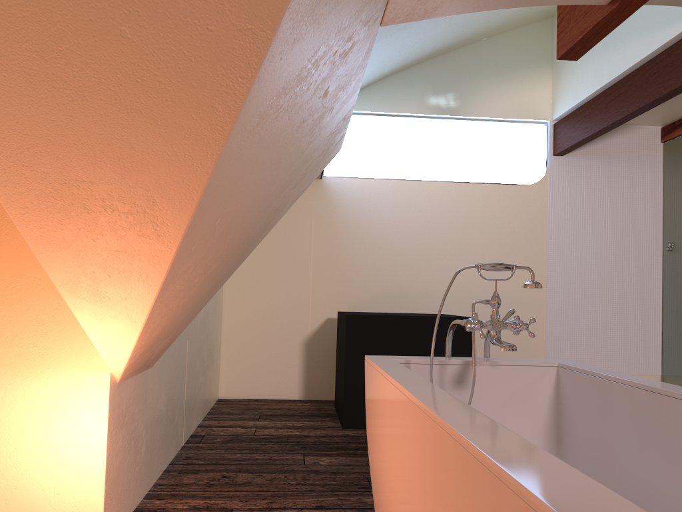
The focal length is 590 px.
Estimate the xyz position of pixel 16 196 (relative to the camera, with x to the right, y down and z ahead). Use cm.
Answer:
(-66, -17, 120)

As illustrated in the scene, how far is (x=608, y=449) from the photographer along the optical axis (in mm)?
1827

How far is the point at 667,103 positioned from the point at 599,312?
1.81 m

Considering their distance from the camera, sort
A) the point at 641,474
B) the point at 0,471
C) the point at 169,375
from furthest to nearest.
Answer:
the point at 169,375 > the point at 0,471 > the point at 641,474

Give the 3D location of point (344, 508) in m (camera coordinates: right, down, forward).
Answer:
(0.02, 0.96, 2.49)

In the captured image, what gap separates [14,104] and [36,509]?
1525mm

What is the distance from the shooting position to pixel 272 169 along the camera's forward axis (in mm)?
1622

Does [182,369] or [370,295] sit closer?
[182,369]

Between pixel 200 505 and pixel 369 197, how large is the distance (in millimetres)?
3254

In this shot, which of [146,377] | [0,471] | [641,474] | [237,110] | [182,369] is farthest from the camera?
[182,369]

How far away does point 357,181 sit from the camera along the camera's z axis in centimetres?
515

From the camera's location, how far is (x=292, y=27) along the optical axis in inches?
36.9

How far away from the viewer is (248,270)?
16.5 ft

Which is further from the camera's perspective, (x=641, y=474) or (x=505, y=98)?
(x=505, y=98)

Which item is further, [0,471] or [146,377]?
[146,377]

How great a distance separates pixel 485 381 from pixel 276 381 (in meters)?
3.08

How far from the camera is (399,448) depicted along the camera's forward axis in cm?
153

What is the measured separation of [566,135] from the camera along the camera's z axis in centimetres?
505

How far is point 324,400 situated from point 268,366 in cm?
56

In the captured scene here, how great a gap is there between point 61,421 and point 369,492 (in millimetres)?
1379

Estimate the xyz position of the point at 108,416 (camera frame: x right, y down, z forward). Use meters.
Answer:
(-0.79, 0.46, 2.00)

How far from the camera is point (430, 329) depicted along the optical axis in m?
4.01

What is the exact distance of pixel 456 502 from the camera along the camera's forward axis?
100cm
